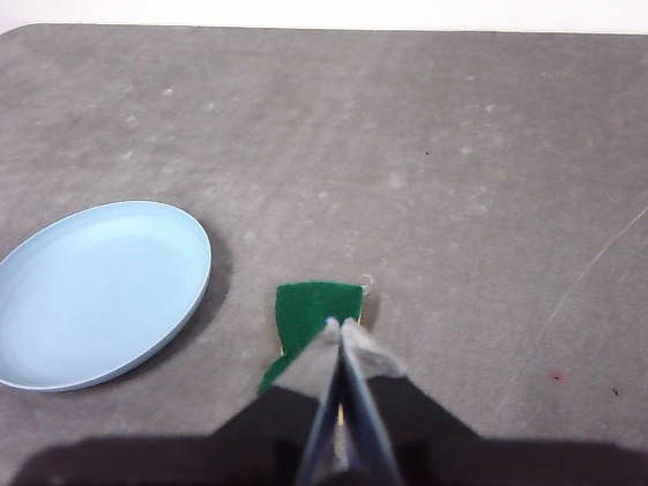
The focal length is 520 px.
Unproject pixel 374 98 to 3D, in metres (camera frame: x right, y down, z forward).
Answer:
(0.063, -0.181, 0.646)

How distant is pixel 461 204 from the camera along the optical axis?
49.4cm

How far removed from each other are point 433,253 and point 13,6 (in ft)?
3.019

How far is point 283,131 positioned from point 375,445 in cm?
56.4

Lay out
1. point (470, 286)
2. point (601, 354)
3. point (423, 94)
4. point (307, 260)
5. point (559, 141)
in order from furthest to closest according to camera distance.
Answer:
1. point (423, 94)
2. point (559, 141)
3. point (307, 260)
4. point (470, 286)
5. point (601, 354)

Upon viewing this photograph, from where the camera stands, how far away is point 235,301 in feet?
1.471

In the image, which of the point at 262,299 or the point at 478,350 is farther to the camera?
the point at 262,299

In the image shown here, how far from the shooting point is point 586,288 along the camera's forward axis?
1.344 ft

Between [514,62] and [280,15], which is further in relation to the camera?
[280,15]

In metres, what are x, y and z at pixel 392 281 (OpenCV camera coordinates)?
(0.058, 0.032, 0.441)

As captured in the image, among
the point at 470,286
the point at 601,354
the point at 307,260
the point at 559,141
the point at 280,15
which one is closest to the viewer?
the point at 601,354

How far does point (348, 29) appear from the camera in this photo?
793 mm

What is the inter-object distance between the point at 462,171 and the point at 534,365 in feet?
0.741

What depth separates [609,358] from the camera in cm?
36.6

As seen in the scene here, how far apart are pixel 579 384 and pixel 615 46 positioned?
50.9 centimetres

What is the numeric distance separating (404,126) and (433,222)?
0.530ft

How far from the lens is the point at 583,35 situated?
2.272ft

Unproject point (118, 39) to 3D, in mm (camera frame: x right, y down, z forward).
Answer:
(-336, -333, 864)

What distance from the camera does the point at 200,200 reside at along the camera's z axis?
0.549 m

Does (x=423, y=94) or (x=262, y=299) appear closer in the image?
(x=262, y=299)

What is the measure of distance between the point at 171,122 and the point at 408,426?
64.2 centimetres

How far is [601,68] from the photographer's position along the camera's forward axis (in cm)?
62.8

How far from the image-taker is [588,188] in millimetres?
487
